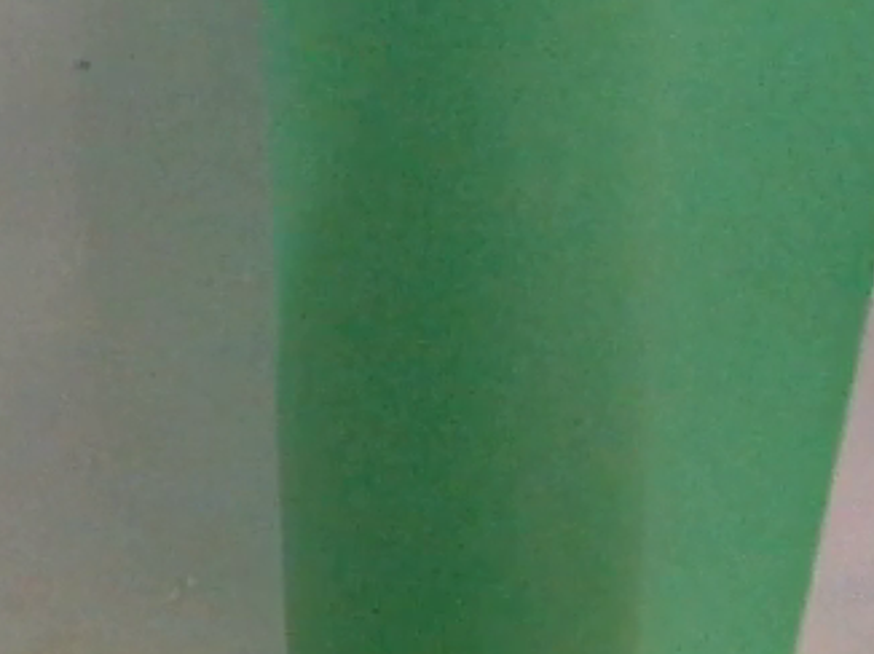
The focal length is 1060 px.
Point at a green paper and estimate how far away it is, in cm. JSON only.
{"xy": [454, 1], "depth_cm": 5.2}
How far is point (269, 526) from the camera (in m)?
0.094
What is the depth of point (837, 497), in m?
0.129
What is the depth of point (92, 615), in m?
0.088
